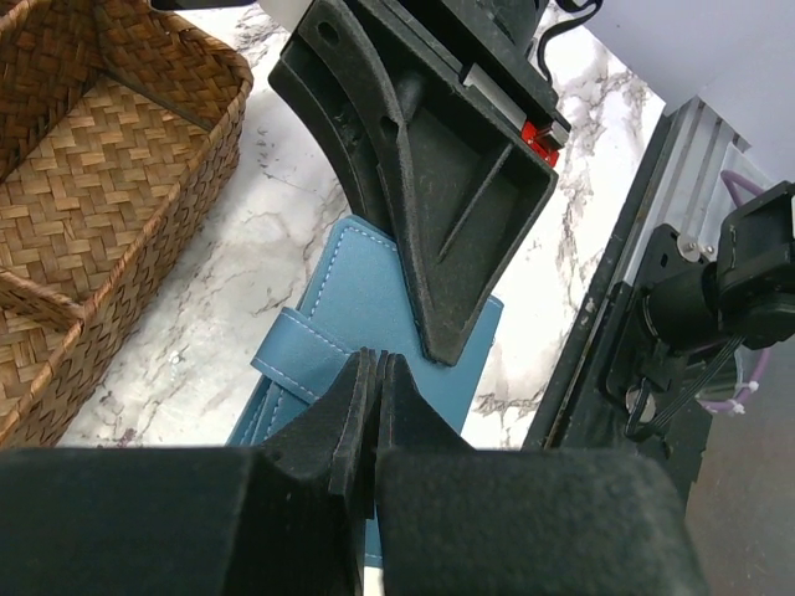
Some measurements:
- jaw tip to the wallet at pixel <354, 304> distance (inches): 0.9
